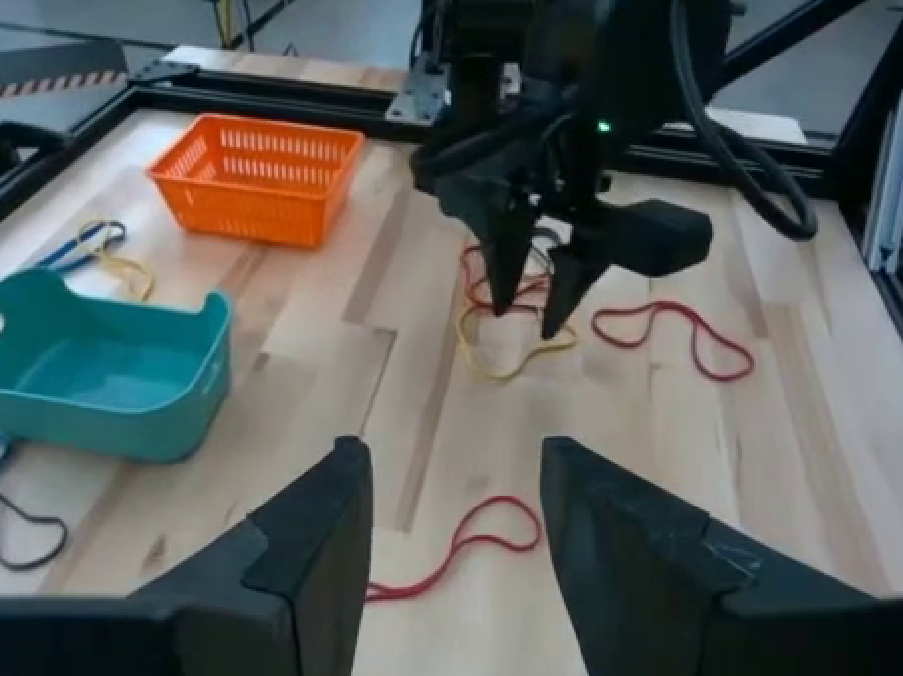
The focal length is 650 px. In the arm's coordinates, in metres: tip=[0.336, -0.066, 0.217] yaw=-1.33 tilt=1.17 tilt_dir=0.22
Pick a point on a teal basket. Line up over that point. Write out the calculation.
Teal basket: at (88, 373)
Going straight down, the gripper lands: below the image
Gap right in the image ≈ -0.203 m
Gap up in the image ≈ 0.229 m
Image right, in the arm's axes = (cos(yaw), sin(yaw)) = (cos(-1.33), sin(-1.33)) = (0.238, -0.971)
Image up, in the arm's axes = (-sin(yaw), cos(yaw)) = (0.971, 0.238)
Move = gap right * image right + gap up * image up = -0.203 * (0.238, -0.971) + 0.229 * (0.971, 0.238) = (0.174, 0.252) m
Target = tip + move = (0.336, -0.066) + (0.174, 0.252) = (0.510, 0.186) m
Distance to move = sqrt(0.174^2 + 0.252^2) = 0.306 m
Lined up before moving (within 0.02 m)? 0.306 >= 0.02, so no
